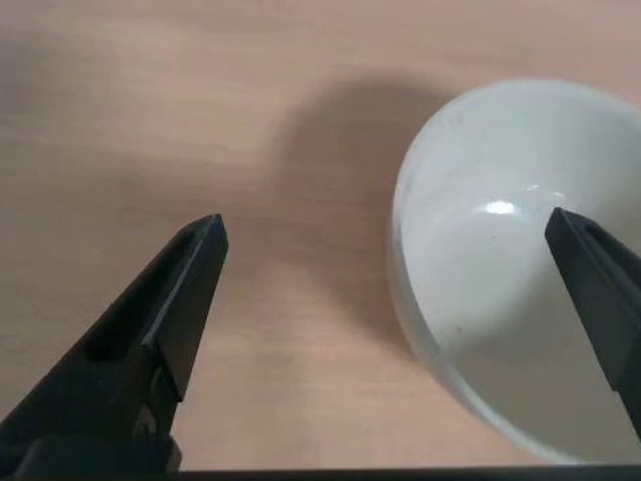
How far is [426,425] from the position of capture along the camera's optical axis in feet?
0.539

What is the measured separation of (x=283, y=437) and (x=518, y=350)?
0.329 feet

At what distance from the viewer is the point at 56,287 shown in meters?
0.158

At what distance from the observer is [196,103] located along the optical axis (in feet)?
0.648

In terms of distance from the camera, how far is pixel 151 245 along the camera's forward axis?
170 mm

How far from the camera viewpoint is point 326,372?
0.531 feet

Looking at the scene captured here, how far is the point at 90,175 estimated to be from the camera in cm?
17.6

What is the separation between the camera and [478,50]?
0.247m

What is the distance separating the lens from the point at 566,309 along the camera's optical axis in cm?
18.2

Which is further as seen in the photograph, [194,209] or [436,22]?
[436,22]

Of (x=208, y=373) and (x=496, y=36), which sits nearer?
(x=208, y=373)

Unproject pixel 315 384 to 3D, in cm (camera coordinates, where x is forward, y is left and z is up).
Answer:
(16.0, 0.2, -5.3)

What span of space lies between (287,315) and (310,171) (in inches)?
2.57

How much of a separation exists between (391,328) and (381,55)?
14.5cm

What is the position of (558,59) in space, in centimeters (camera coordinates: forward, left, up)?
(25.8, -14.7, 11.2)

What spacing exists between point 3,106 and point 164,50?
68mm

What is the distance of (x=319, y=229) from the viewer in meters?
0.184

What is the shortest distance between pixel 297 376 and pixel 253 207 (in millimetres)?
70

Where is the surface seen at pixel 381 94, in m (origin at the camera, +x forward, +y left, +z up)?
(0.219, -0.031, 0.074)

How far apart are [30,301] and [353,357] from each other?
0.114m
